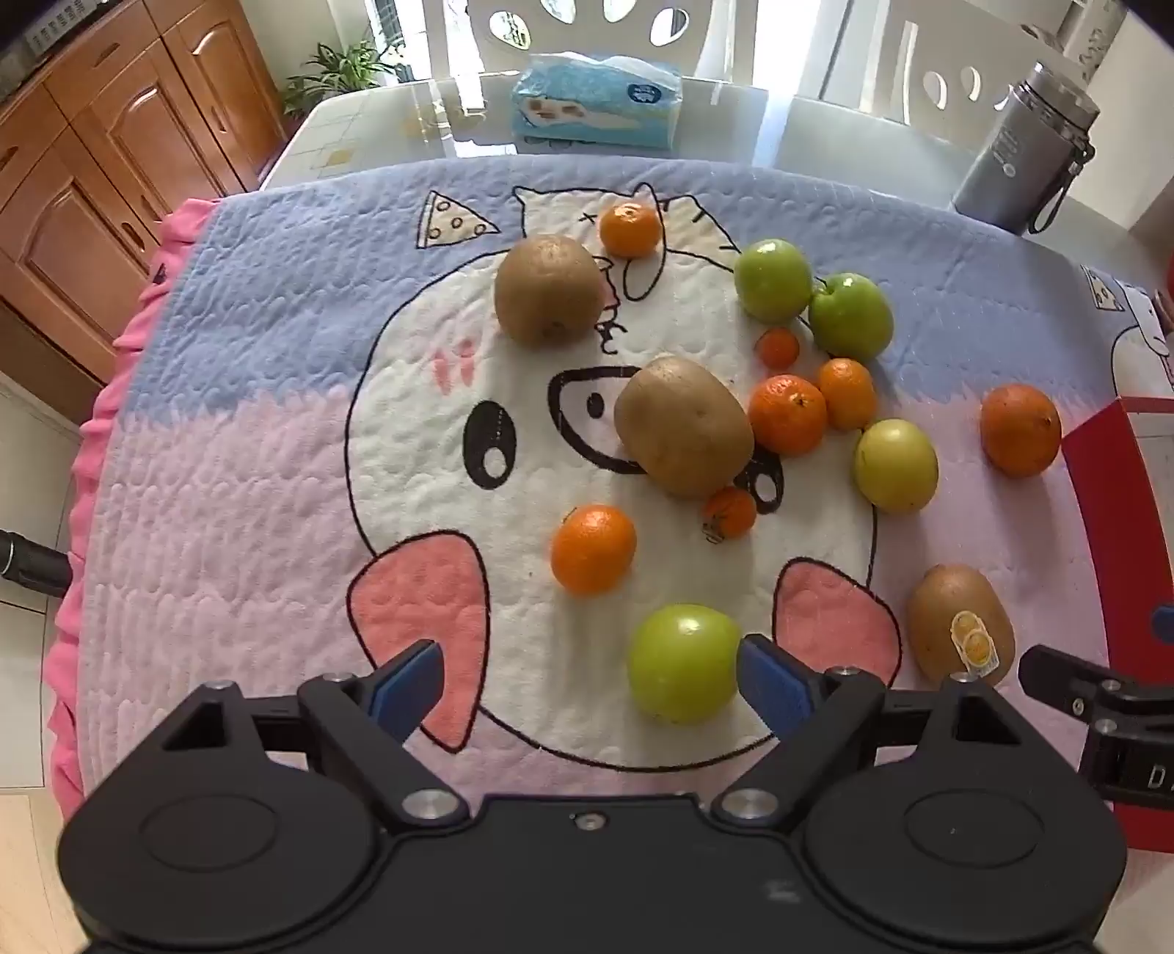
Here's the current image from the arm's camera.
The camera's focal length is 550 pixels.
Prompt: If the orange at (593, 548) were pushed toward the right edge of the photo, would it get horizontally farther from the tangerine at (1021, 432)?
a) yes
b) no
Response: b

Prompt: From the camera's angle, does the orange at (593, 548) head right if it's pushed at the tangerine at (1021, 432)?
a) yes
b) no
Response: a

